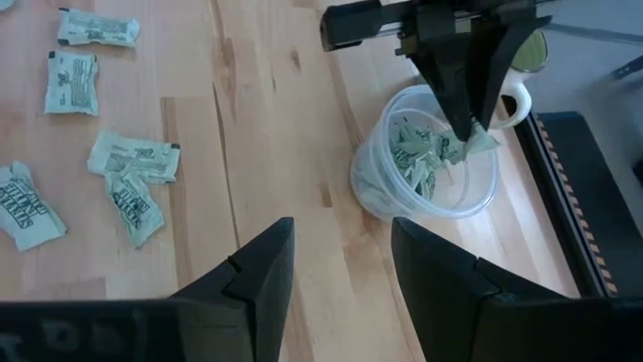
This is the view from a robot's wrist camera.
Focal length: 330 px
Operator: Tell me whether the hand should shift up or down, as the wrist camera sees it, to point at the cup at pixel (x=532, y=55).
Robot: Up.
Operator: up or down in the cam view to aim at the small pale green paper sachet at pixel (x=70, y=99)
Robot: Up.
Operator: Exercise: find the lateral displacement from the fingertips to the small pale green paper sachet at pixel (x=70, y=99). Report lengths in cm.
Robot: Left: 19.6 cm.
Operator: How far in front of the tool tip does the small pale green paper sachet at pixel (x=70, y=99) sit along the tool axis, ignoring sideways offset in cm?
Robot: 15.0 cm.
Operator: How much approach distance remains between the fingertips and the cup at pixel (x=532, y=55) in cm?
Robot: 23.8 cm.
Operator: Determine the left-right offset of the cup at pixel (x=532, y=55) from the fingertips. Report lengths in cm.
Robot: Right: 19.4 cm.
